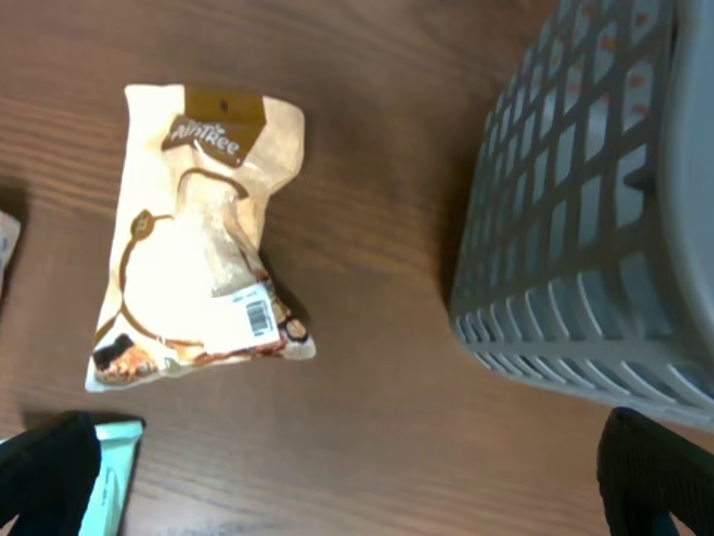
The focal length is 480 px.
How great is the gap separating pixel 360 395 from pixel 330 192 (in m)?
0.159

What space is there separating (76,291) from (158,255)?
0.066 m

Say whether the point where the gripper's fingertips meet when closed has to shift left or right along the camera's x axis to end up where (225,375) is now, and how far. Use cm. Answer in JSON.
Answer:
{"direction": "left", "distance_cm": 8.8}

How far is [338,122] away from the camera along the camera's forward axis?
1.325 feet

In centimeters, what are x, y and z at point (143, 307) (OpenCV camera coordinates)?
(-14.7, 2.7, 32.2)

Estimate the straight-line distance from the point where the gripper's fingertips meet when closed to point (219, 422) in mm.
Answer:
266

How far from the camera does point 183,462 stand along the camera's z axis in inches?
12.76

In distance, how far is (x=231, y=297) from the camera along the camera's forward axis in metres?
0.323

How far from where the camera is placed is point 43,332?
0.322 m

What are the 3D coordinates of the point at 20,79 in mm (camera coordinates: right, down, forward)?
(-263, -147, 357)

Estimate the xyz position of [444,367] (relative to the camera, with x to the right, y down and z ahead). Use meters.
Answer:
(0.066, 0.076, 0.376)

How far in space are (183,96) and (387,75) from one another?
0.575 feet

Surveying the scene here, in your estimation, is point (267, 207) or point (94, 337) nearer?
point (94, 337)

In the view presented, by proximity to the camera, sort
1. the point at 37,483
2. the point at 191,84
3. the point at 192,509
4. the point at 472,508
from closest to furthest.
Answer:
the point at 37,483
the point at 192,509
the point at 472,508
the point at 191,84

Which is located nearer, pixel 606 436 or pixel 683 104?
pixel 606 436

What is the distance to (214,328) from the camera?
318 mm

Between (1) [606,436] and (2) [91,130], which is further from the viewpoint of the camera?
(2) [91,130]

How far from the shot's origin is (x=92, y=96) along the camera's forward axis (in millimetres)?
366

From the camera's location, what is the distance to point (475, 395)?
377 mm

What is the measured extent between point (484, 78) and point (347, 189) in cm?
17.1

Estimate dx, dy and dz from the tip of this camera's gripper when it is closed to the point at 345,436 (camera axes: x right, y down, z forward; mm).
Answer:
(-2, 89, 255)

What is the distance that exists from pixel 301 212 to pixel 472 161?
156 mm

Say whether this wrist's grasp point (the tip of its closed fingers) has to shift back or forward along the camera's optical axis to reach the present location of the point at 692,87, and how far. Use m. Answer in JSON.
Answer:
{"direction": "forward", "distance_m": 0.022}

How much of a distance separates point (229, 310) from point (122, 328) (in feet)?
0.249

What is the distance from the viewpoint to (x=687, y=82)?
11.7cm

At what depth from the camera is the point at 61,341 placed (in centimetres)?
32.4

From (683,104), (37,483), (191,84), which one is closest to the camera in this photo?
(37,483)
